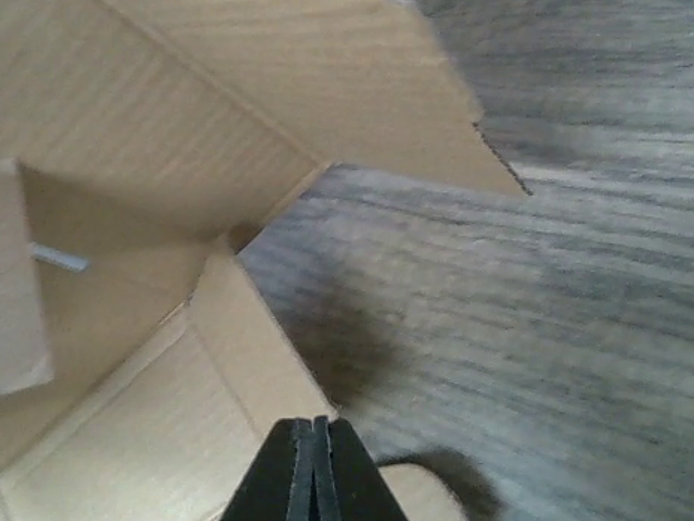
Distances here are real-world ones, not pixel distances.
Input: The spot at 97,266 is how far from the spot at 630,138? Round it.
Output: 14 cm
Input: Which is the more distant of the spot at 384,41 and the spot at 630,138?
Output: the spot at 630,138
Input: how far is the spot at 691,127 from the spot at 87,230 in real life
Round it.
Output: 15 cm
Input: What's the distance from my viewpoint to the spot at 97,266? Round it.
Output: 15 cm
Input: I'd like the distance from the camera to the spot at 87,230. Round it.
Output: 14 cm
